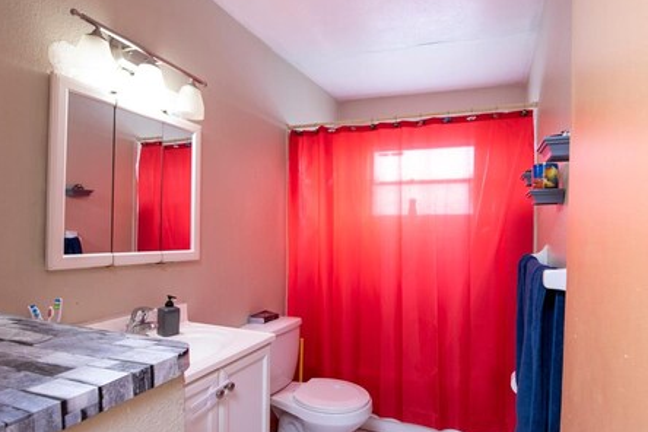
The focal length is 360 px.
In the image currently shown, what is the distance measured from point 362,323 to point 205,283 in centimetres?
105

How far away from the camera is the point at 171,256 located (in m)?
1.67

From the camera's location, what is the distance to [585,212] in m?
0.56

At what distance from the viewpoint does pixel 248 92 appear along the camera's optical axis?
2.18 metres

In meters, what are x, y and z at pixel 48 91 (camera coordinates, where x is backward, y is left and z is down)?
(-1.28, 0.88, -0.40)

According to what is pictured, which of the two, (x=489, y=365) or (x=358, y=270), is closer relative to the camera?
(x=489, y=365)

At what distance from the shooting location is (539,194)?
1.30 metres

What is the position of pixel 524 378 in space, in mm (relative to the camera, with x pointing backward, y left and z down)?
(-1062, -643, 521)

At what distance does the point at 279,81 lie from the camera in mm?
2457

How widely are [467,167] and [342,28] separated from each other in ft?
3.56

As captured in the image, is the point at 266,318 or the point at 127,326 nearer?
the point at 127,326

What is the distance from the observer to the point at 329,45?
231 cm

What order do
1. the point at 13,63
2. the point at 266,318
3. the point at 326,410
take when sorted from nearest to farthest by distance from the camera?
the point at 13,63 → the point at 326,410 → the point at 266,318

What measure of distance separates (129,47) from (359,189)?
141 centimetres

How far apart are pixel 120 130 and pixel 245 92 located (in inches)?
32.6

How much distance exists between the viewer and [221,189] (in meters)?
1.96

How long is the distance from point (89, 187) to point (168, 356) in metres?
0.98

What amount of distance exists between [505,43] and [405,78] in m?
0.77

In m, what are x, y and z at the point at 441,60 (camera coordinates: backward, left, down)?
(-2.44, -0.81, -1.05)

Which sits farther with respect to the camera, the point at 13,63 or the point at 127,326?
the point at 127,326

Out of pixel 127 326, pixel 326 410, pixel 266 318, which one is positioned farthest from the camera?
pixel 266 318

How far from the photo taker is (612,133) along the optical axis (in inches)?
18.0

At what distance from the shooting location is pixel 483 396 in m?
2.01
